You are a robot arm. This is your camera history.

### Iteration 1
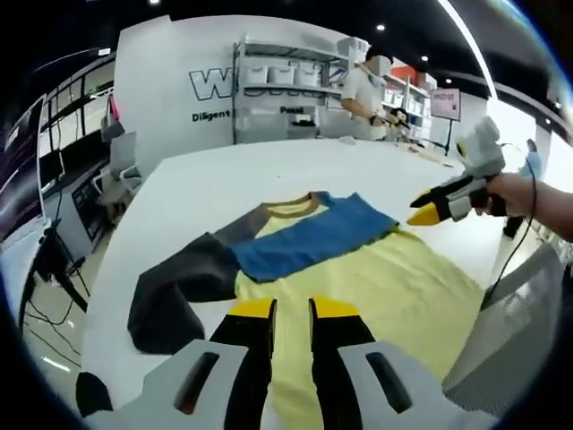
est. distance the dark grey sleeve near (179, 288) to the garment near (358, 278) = 24 cm
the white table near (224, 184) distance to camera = 53 cm

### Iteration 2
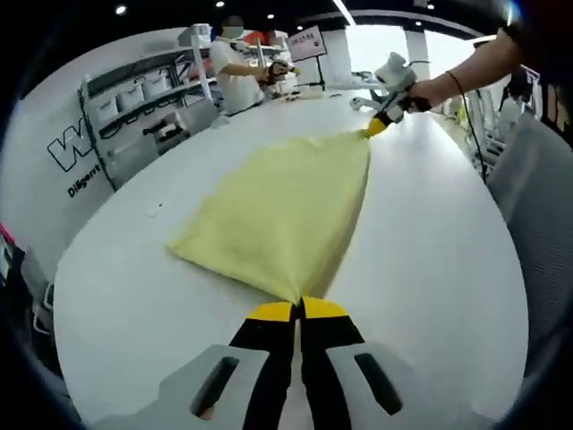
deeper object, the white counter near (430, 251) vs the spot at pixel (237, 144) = The spot at pixel (237, 144)
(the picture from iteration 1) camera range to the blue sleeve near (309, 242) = 31 cm
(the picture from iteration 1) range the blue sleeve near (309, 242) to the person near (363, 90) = 149 cm
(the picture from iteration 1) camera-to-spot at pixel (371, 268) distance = 27 cm
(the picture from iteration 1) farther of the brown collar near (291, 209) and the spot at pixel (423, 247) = The brown collar near (291, 209)
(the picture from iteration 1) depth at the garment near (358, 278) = 25 cm
